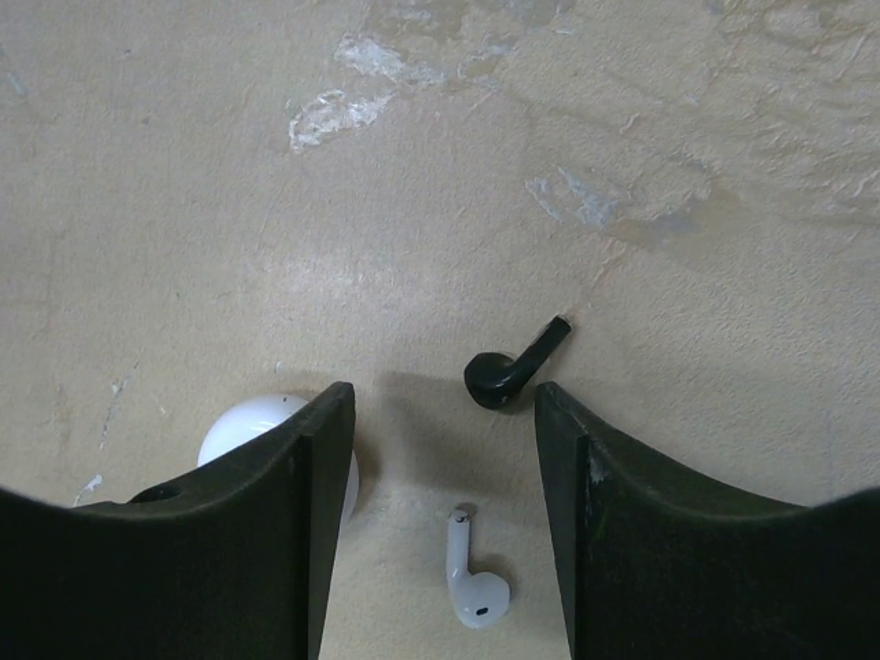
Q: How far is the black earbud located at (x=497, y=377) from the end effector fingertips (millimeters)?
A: 16
